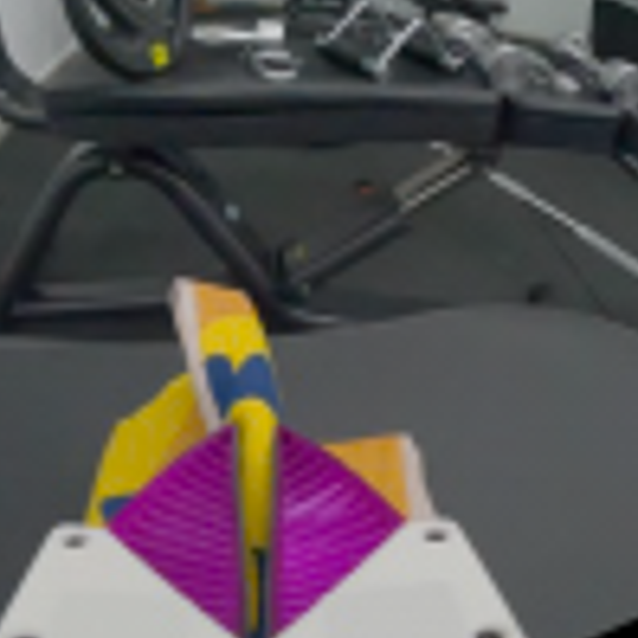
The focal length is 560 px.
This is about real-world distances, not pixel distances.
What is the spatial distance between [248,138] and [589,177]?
6.344ft

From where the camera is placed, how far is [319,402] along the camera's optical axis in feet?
1.238

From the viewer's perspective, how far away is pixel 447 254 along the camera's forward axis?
155.9 cm

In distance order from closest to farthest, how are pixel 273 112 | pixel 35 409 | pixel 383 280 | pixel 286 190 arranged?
1. pixel 35 409
2. pixel 273 112
3. pixel 383 280
4. pixel 286 190

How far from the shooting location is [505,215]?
1778 mm

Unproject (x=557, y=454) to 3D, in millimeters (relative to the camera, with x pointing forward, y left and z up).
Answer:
(364, -167, -100)

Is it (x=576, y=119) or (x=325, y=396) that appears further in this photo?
(x=576, y=119)

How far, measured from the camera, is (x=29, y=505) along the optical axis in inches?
11.28

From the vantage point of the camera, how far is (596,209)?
1922 millimetres

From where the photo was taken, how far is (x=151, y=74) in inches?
26.42

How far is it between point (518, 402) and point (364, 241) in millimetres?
627

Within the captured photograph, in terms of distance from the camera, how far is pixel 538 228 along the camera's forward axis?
1.739 meters

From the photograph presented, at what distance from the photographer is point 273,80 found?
0.682m

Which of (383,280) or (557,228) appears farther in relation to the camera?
(557,228)

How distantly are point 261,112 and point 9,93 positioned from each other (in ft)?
1.361

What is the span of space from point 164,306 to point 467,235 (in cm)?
96.1

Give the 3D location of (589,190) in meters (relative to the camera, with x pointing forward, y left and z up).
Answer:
(2.045, -1.101, 0.469)

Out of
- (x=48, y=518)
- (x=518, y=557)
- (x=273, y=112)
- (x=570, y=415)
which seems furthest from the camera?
(x=273, y=112)

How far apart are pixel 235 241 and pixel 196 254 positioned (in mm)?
509

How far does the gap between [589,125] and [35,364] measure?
33.40 inches

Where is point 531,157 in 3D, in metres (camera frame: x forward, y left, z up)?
(2.205, -0.916, 0.644)

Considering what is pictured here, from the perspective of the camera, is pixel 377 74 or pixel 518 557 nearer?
pixel 518 557

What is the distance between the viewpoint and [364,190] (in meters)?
1.080
